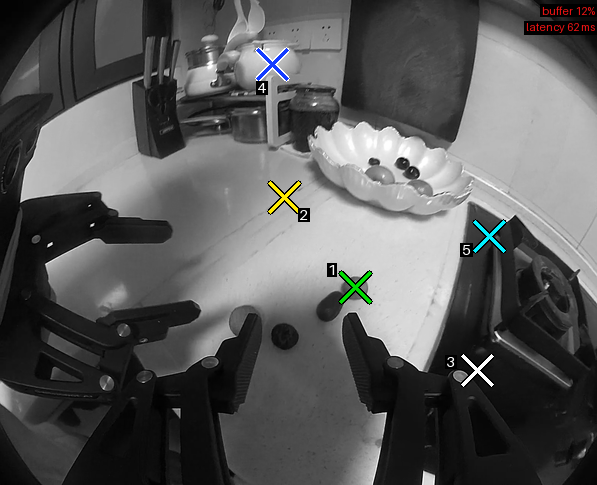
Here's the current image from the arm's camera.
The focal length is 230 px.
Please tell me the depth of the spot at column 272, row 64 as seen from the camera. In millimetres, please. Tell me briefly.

366 mm from the camera.

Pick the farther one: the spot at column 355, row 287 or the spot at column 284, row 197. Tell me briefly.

The spot at column 284, row 197, I'd say.

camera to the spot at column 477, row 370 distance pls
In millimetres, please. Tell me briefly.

Roughly 150 mm.

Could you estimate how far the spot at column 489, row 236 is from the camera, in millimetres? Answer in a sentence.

It's 288 mm away.

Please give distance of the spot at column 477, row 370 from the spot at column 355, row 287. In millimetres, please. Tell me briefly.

roughly 151 mm

